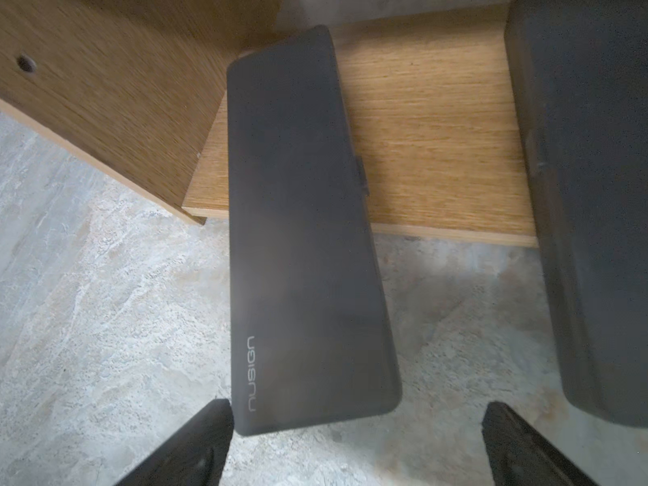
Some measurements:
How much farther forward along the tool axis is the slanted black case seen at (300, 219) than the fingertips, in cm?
Moving straight along its axis, the tool tip reaches the level of the slanted black case seen at (300, 219) after 6.3 centimeters.

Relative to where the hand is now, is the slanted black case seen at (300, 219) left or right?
The slanted black case seen at (300, 219) lies to the gripper's left.

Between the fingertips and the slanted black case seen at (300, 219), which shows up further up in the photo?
The slanted black case seen at (300, 219) is further up in the photo.

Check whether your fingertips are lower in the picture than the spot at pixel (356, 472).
No.

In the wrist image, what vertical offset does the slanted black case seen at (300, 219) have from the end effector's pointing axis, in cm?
Looking through the wrist camera, the vertical separation between the gripper's forward line and the slanted black case seen at (300, 219) is 4.2 centimeters up.

